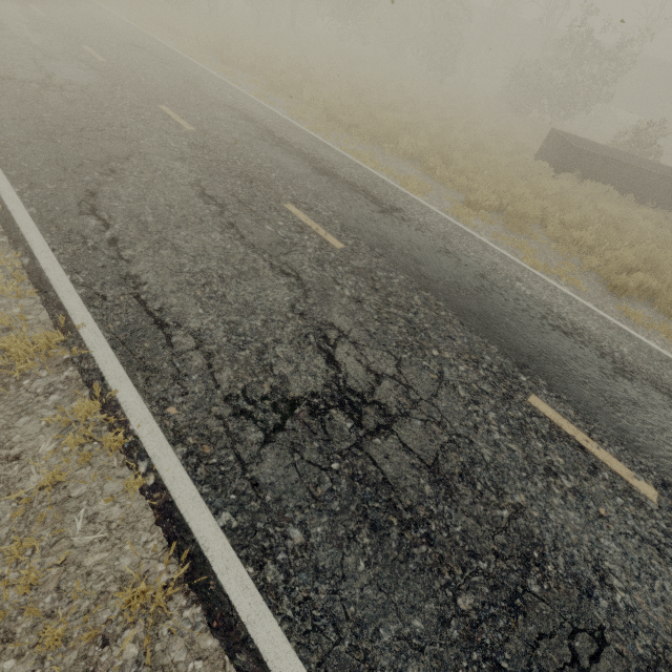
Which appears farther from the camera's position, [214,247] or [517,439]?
[214,247]

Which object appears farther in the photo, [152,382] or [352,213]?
[352,213]

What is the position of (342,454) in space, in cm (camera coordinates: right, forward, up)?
(6, 314, -110)

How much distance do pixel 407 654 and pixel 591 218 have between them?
12.2 metres

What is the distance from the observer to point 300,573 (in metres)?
2.48

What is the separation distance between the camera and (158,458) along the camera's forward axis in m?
2.82

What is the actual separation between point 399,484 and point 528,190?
30.8 ft

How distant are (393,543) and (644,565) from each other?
236 cm

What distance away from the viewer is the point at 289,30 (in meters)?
24.0

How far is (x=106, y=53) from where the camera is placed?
10.1 meters

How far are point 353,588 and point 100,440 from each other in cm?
232

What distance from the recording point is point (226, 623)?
89.0 inches

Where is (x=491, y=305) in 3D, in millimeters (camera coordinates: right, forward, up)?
(2522, 5434, 501)

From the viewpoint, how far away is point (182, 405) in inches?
124

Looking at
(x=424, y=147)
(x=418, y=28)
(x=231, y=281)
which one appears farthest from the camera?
(x=418, y=28)

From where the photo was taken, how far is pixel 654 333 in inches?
261

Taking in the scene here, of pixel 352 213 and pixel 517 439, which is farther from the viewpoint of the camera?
pixel 352 213

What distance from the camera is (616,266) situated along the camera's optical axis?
7.77 meters

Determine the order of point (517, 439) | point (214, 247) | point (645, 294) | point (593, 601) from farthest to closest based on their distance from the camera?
point (645, 294)
point (214, 247)
point (517, 439)
point (593, 601)

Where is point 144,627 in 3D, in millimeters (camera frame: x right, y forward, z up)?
(-1265, 2219, -1924)

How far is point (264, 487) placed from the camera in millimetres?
2818

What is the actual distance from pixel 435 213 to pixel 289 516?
7129mm
